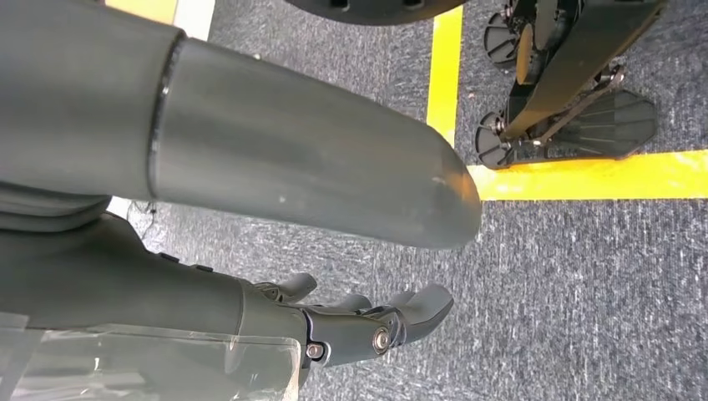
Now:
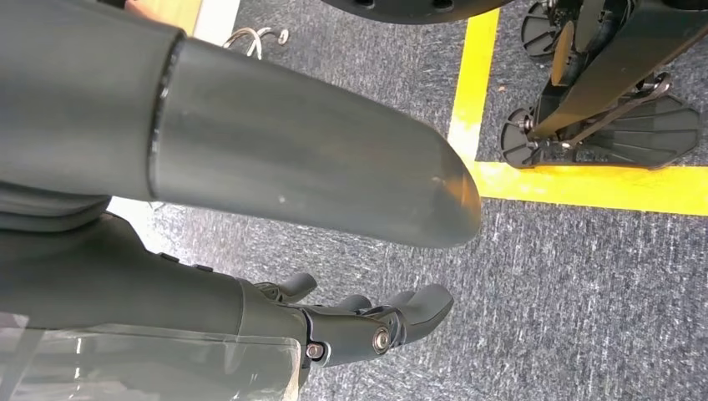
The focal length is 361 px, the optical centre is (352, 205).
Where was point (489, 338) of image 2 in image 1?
[484, 339]
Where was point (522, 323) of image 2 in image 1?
[514, 320]
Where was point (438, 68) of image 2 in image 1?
[409, 80]
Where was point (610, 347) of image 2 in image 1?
[600, 334]
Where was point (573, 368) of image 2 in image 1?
[567, 359]
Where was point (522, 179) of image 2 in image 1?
[499, 179]
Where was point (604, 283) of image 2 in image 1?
[588, 272]
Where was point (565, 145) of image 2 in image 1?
[536, 143]
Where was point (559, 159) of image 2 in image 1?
[532, 158]
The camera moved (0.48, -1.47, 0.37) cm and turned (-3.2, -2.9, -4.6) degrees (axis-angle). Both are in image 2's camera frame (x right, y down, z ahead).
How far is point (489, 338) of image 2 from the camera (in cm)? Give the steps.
In image 1: (484, 339)
Lens distortion: small
Without the rotation = (484, 339) rotated by (3.2, 2.9, 4.6) degrees = (492, 330)
Parallax in y = 330 - 338 = -8 px, too small to triangulate
Depth ≈ 63.9 cm
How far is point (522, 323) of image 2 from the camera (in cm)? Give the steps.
In image 1: (514, 320)
Lens distortion: small
Without the rotation = (514, 320) rotated by (3.2, 2.9, 4.6) degrees = (524, 314)
Parallax in y = 314 - 323 = -9 px, too small to triangulate
Depth ≈ 60.7 cm
